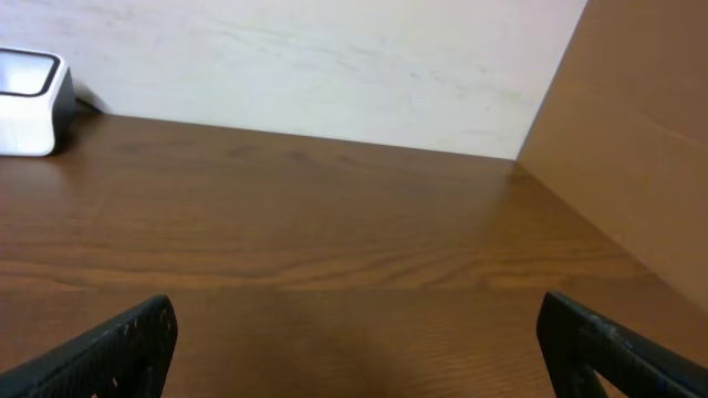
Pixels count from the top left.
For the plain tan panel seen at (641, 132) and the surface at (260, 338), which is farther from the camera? the plain tan panel seen at (641, 132)
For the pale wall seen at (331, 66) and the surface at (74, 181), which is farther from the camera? the pale wall seen at (331, 66)
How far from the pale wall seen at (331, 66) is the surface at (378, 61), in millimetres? 75 millimetres
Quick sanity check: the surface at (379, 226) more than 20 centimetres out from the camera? yes
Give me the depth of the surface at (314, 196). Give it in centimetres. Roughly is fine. 44 centimetres
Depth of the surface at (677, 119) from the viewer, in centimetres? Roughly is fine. 44 centimetres
